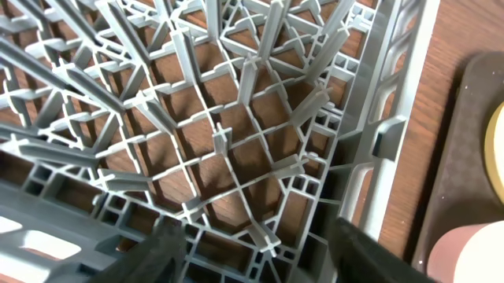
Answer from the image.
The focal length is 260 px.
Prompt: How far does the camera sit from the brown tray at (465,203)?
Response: About 26.5 centimetres

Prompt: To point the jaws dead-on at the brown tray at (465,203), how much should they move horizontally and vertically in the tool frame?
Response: Right: 22.2 centimetres and down: 10.3 centimetres

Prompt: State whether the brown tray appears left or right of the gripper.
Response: Right

